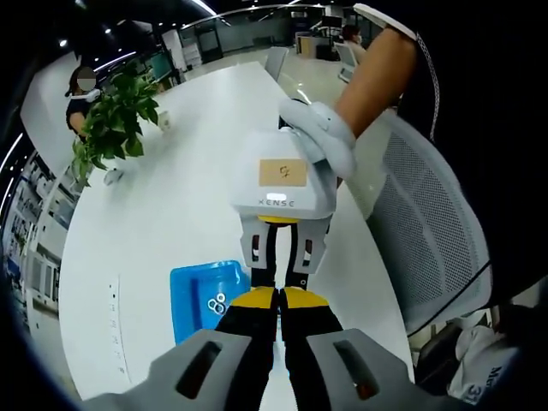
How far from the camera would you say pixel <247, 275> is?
The distance between the camera and pixel <247, 275> comes out to 28.1 centimetres.

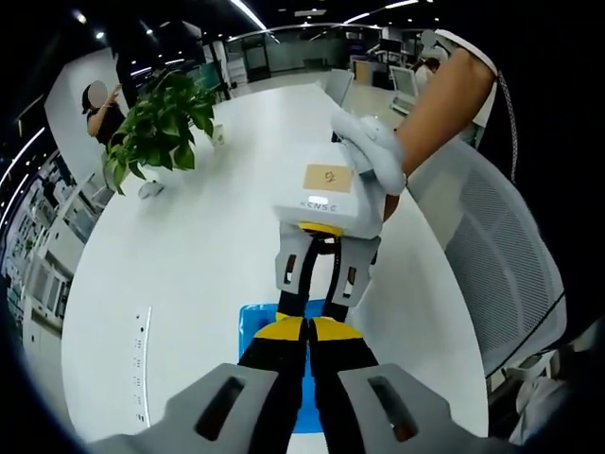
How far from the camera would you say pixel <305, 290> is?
The distance between the camera and pixel <305, 290> comes out to 17.8 centimetres.

